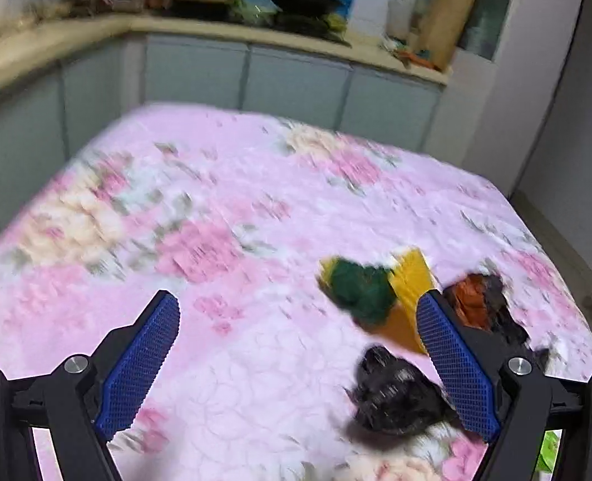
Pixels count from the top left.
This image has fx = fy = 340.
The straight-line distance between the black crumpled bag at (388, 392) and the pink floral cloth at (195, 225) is 224 mm.
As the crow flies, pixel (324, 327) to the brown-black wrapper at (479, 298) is 122 mm.
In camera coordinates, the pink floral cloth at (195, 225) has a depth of 314 mm.
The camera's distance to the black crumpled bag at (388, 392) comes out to 177 mm.
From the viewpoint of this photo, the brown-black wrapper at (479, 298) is 232 mm away.
